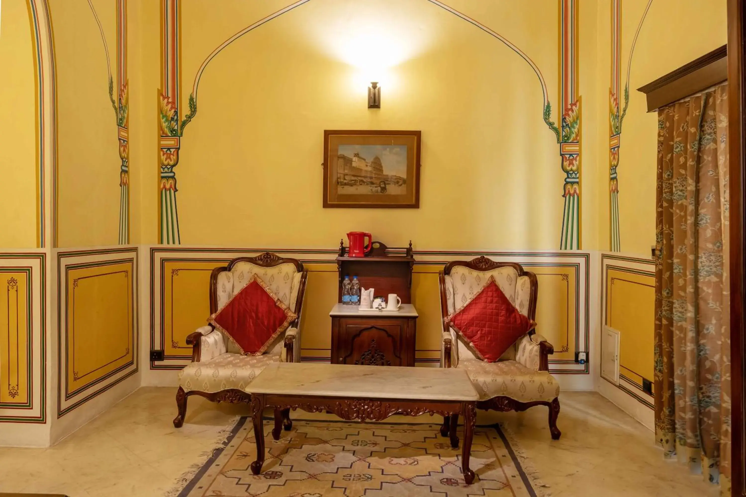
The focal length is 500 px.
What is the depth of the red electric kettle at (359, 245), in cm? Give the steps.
Opposite edges: (359, 231), (359, 257)
Physical size ~ 23.0 cm
Apparent size = 257 - 231 = 26 px
Depth = focal length * physical size / apparent size = 500 * 23.0 / 26 = 442.3 cm
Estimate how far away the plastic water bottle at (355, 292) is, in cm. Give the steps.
Opposite edges: (355, 275), (355, 305)
Physical size ~ 26.6 cm
Apparent size = 305 - 275 = 30 px
Depth = focal length * physical size / apparent size = 500 * 26.6 / 30 = 443.3 cm
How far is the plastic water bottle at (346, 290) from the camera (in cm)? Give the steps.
Opposite edges: (346, 275), (346, 304)
Physical size ~ 26.3 cm
Apparent size = 304 - 275 = 29 px
Depth = focal length * physical size / apparent size = 500 * 26.3 / 29 = 453.4 cm
